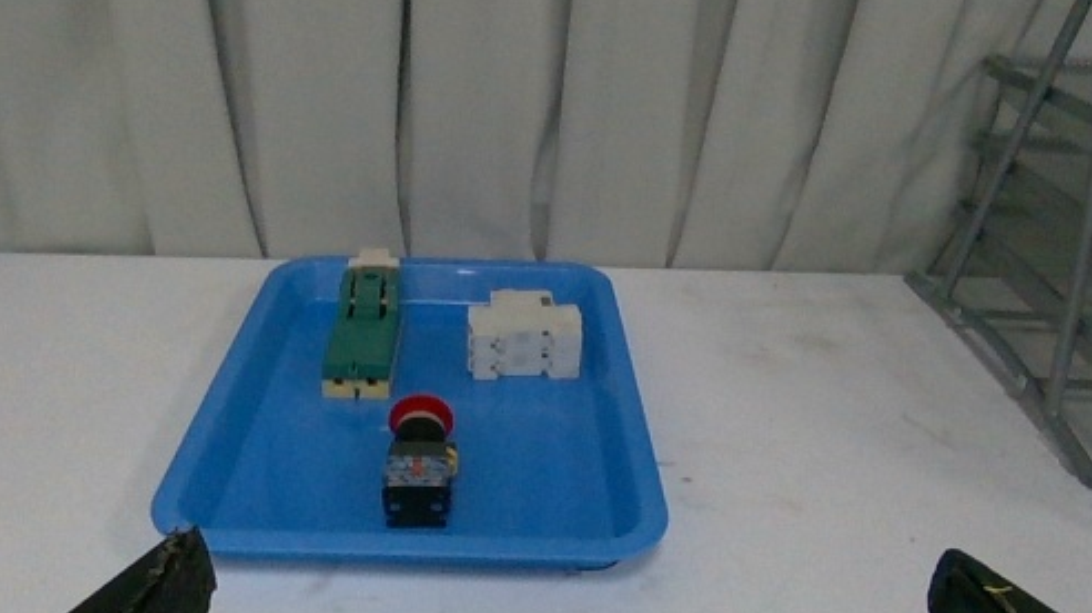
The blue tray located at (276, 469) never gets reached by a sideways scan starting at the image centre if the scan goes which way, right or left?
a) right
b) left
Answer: a
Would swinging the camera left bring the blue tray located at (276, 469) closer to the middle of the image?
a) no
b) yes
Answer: b
